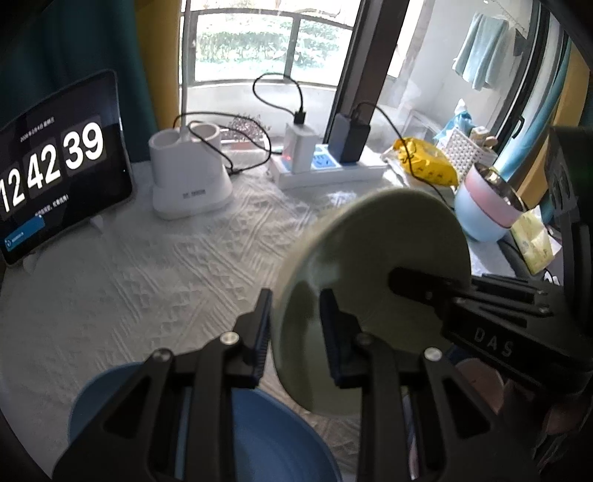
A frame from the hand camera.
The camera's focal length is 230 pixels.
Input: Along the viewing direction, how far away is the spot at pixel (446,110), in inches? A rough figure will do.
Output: It's about 67 in away.
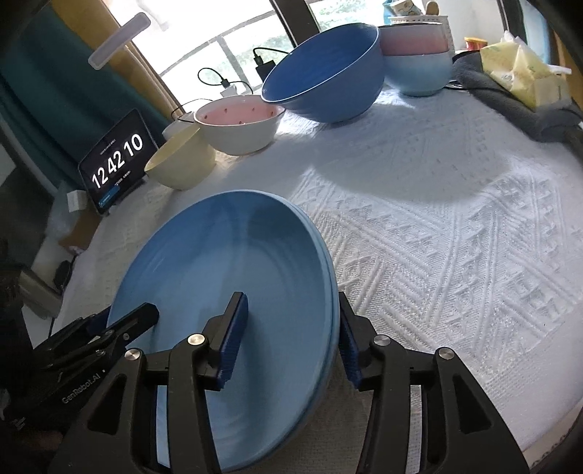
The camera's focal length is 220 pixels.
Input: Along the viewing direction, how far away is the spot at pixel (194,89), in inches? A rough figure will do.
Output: It's about 61 in away.
